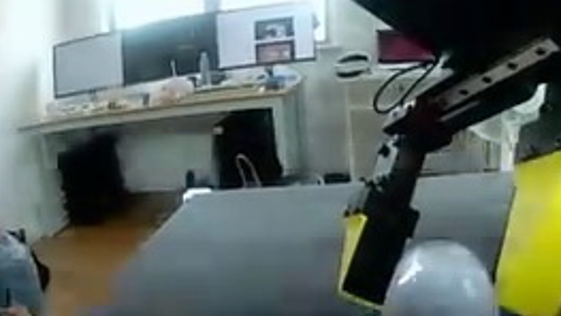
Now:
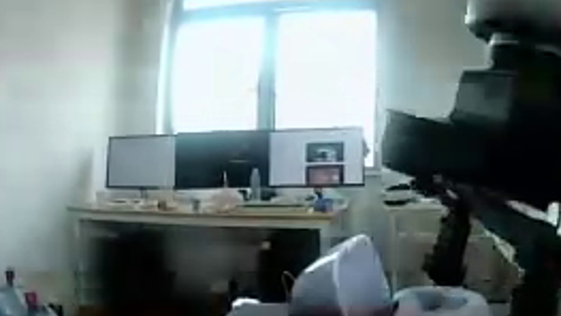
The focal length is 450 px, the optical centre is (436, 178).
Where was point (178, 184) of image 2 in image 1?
[126, 81]
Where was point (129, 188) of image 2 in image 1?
[77, 94]
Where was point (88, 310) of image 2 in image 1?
[49, 225]
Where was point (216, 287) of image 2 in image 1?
[173, 177]
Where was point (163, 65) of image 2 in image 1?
out of view
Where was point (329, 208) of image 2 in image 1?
[281, 85]
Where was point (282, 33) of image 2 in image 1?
out of view
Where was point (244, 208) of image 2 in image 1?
[194, 95]
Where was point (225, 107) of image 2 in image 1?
out of view
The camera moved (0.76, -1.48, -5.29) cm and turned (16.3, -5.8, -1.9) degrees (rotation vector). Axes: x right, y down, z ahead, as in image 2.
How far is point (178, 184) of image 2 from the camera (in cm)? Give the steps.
In image 1: (126, 81)
Lens distortion: too large to triangulate
Estimated depth ≈ 238.3 cm
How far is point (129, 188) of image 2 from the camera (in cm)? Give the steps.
In image 1: (77, 94)
Lens distortion: too large to triangulate
Estimated depth ≈ 237.1 cm
